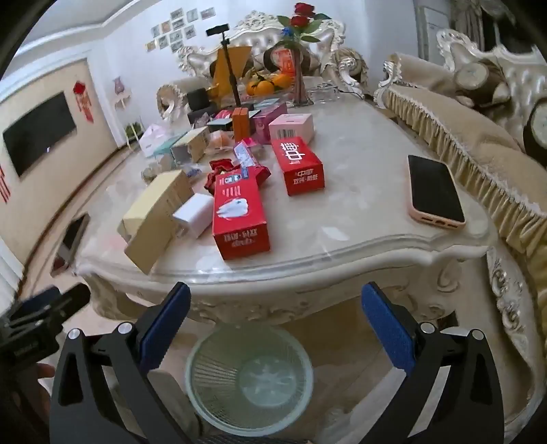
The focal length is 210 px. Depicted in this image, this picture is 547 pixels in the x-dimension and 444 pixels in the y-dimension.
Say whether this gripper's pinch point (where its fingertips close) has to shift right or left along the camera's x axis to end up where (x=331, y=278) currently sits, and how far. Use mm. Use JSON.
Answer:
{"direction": "right", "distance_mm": 48}

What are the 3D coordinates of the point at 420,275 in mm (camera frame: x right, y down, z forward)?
(210, 73, 248)

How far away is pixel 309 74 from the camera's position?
5.037 feet

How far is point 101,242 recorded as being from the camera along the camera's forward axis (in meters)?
0.251

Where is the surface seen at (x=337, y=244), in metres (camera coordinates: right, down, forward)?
(0.056, 0.018, 0.188)

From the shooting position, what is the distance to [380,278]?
25.4cm

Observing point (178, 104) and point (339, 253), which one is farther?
point (178, 104)

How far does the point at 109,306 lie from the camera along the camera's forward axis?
355 mm

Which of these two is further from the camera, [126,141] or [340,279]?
[126,141]

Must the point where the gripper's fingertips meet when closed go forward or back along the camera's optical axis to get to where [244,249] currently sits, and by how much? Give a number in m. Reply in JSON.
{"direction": "forward", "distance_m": 0.056}

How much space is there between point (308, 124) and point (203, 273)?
11.68 inches

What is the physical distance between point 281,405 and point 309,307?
38.3 cm

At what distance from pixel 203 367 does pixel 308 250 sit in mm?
384

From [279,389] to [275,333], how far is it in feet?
0.811

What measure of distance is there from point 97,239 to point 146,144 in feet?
1.072

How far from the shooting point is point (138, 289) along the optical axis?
202 mm

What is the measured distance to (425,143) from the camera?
2.491ft

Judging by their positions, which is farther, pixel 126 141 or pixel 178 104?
pixel 126 141

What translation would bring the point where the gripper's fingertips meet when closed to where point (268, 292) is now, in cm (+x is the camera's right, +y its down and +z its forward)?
(-0.8, 2.5, 5.5)

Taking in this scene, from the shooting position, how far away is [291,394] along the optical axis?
43.1cm

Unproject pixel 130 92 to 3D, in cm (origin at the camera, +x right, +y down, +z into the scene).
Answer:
(-241.6, -220.3, 230.4)

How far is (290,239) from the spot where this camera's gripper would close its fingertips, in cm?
7.7

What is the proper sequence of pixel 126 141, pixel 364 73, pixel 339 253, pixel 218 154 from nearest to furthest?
pixel 339 253
pixel 218 154
pixel 364 73
pixel 126 141

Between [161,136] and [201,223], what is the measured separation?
423 millimetres

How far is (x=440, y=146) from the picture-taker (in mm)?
643

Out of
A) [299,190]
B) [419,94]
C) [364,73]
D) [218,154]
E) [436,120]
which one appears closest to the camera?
[299,190]

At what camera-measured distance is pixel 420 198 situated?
19.3cm
